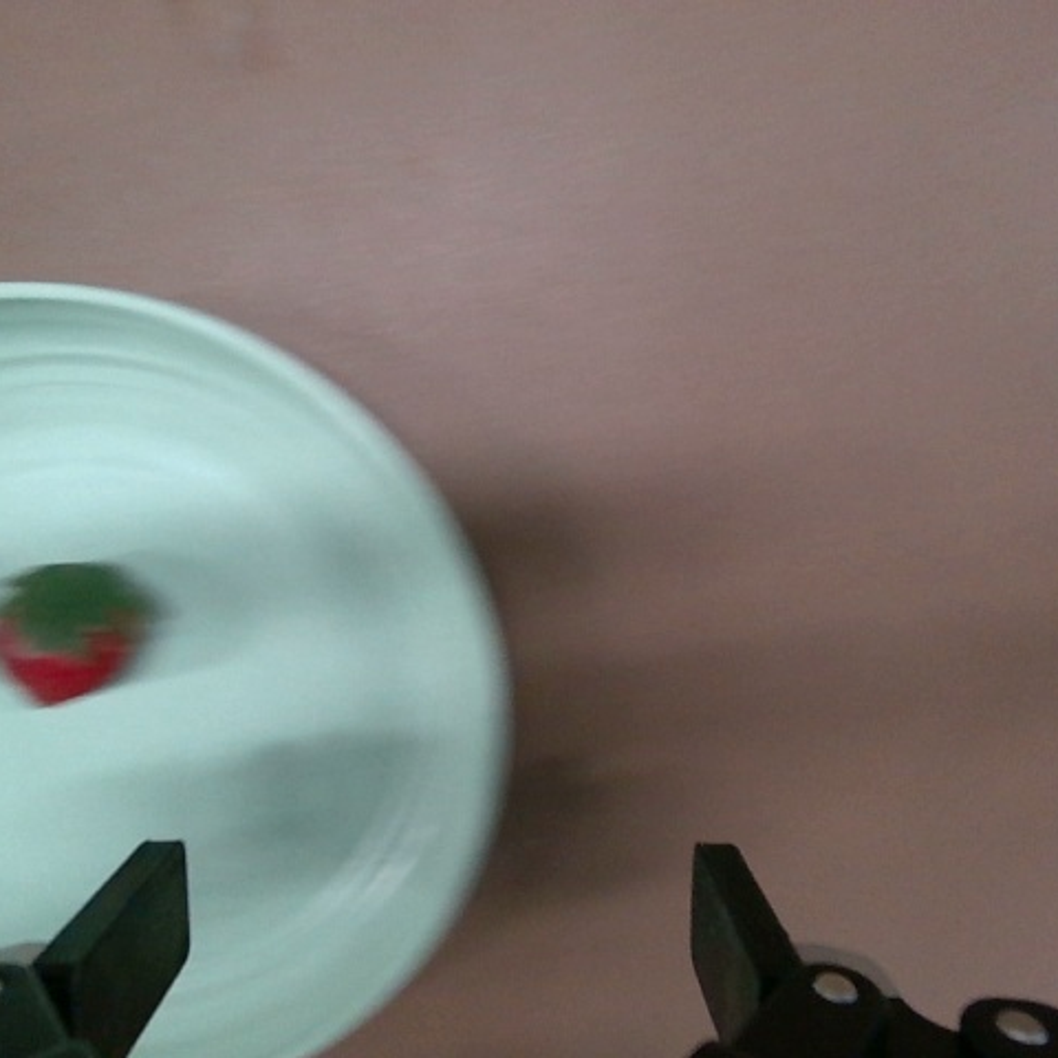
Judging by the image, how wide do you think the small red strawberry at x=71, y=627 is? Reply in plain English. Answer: The width of the small red strawberry at x=71, y=627 is 33 mm.
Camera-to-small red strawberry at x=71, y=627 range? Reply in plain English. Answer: In this image, the depth of the small red strawberry at x=71, y=627 is roughly 186 mm.
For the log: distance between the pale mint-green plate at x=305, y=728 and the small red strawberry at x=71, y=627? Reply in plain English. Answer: In the real scene, the pale mint-green plate at x=305, y=728 and the small red strawberry at x=71, y=627 are separated by 61 mm, point to point.
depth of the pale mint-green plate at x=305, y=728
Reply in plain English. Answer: The distance from the camera to the pale mint-green plate at x=305, y=728 is 217 mm.
